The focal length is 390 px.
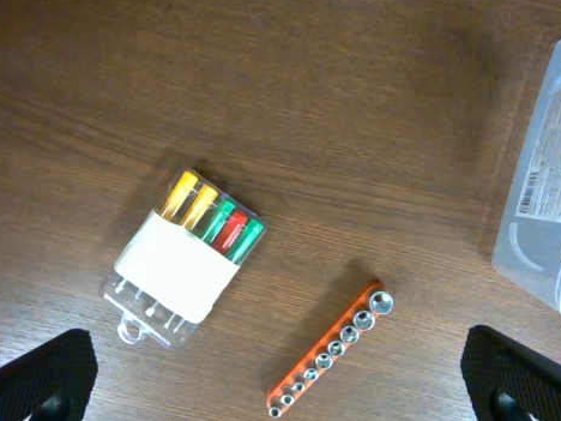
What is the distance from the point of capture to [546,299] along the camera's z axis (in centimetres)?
19.4

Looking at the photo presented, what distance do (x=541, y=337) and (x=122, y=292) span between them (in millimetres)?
294

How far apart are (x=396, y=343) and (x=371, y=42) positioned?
0.694 ft

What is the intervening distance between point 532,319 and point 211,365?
0.762ft

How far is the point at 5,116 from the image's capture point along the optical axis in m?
0.289

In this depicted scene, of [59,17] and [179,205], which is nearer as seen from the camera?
[179,205]

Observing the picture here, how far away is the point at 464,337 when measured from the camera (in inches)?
10.77

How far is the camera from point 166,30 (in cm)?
27.6

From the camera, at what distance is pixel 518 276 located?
0.238 metres

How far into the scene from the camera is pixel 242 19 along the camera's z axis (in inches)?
10.67

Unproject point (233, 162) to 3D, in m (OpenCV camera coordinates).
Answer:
(-0.034, -0.034, 0.278)

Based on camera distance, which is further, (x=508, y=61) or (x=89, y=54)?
(x=89, y=54)

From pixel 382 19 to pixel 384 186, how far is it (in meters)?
0.113

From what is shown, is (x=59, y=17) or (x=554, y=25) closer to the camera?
(x=554, y=25)

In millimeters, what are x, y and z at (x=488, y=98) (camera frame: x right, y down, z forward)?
(141, -76, 262)

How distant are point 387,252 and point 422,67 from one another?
0.129 meters

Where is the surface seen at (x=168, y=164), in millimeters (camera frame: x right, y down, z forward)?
(-81, -33, 281)

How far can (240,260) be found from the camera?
26.4cm

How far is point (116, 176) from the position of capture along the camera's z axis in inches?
11.22

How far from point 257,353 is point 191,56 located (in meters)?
0.219

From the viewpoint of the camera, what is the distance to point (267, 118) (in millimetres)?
274
